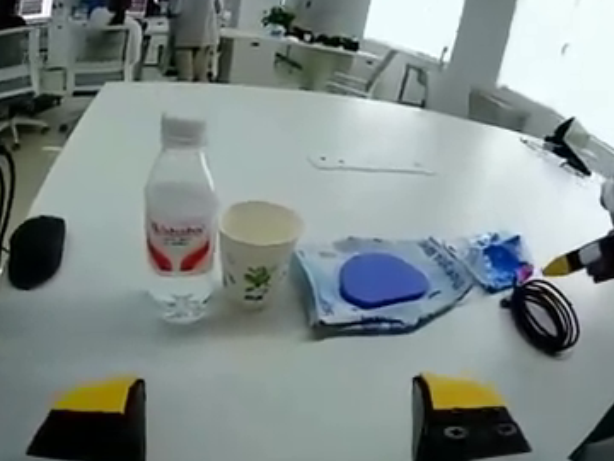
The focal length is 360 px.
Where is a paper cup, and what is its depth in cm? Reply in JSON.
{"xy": [256, 251], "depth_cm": 28.2}
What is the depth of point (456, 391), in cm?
9.3
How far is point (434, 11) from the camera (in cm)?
313.7
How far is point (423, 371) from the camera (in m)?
0.29
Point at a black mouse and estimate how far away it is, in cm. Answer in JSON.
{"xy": [34, 251], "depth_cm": 29.8}
